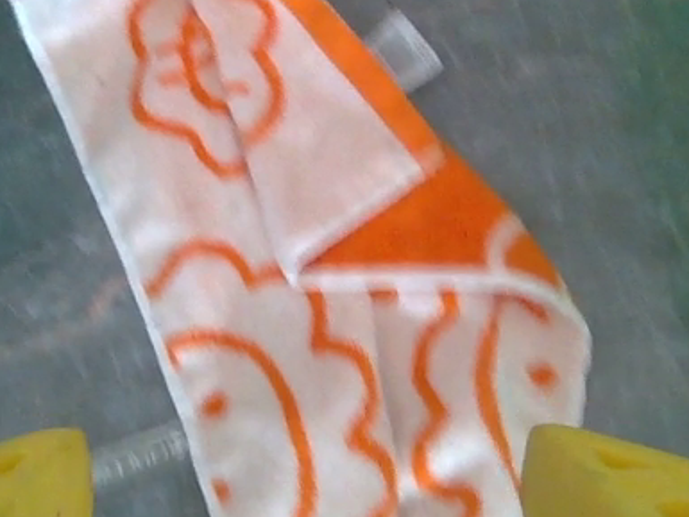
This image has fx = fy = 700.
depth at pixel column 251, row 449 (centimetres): 28
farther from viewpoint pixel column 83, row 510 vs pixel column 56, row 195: pixel column 56, row 195
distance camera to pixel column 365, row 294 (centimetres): 29
